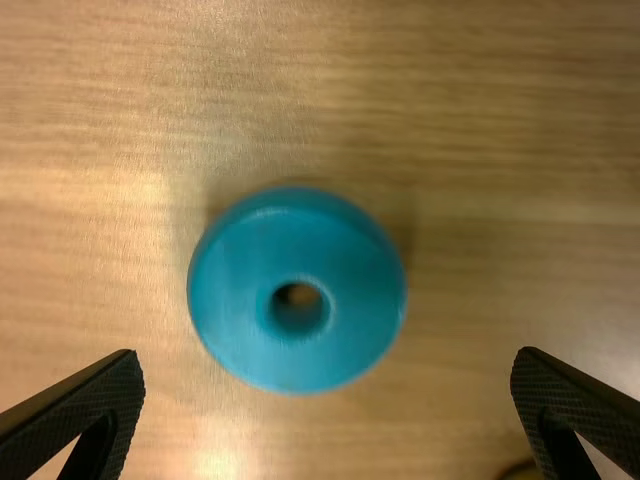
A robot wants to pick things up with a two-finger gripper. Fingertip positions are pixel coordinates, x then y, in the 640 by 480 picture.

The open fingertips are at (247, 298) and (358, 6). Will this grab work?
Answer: No

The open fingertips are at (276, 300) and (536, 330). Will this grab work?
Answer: No

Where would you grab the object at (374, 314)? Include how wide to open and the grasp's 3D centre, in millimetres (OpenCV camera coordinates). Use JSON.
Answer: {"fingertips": [[159, 266], [429, 291]], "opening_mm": 82, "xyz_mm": [-8, 13, 119]}

